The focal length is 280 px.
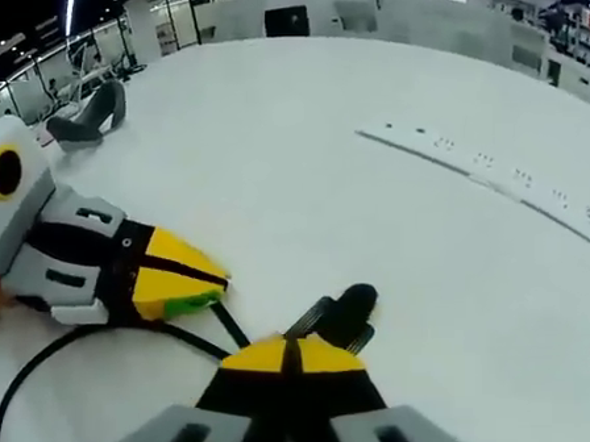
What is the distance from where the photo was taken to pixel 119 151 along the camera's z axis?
0.331 metres

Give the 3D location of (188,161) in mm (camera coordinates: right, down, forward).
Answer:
(-111, -62, 272)

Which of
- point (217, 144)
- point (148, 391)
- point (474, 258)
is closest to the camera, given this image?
point (148, 391)

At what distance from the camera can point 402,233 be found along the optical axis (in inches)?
6.67

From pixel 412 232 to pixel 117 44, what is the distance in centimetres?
665.3

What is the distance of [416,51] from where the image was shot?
21.78 inches

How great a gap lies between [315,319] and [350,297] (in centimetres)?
2.1

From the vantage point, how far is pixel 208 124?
334 millimetres

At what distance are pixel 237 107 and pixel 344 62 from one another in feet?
0.888

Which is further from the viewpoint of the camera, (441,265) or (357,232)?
(357,232)

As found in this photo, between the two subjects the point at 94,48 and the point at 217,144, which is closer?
the point at 217,144

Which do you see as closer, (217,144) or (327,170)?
(327,170)

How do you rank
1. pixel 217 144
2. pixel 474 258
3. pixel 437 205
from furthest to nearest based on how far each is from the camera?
pixel 217 144 → pixel 437 205 → pixel 474 258

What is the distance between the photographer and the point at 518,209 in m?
0.165

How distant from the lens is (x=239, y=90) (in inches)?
16.82

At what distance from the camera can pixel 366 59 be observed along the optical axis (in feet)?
1.632

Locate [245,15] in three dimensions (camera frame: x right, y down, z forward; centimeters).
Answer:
(-24.6, -103.9, 110.3)

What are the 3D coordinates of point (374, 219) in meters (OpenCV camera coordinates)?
(0.054, -0.001, 0.182)

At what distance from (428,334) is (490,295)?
47mm

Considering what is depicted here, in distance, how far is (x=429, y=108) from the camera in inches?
11.70

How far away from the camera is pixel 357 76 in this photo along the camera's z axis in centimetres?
40.8

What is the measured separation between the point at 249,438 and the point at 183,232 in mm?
170

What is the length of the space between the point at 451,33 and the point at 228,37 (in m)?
1.515
